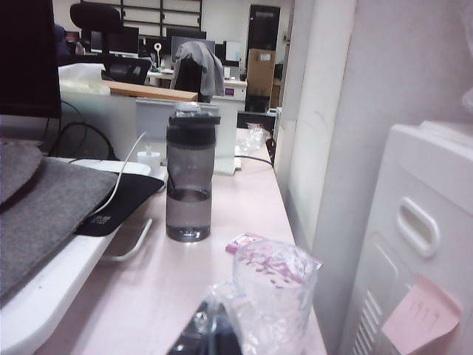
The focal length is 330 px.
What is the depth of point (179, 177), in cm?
48.7
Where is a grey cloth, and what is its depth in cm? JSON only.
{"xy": [44, 207], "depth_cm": 41.1}
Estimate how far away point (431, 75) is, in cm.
46.3
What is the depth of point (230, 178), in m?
0.803
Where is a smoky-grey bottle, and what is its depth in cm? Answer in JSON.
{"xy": [190, 177], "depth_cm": 48.7}
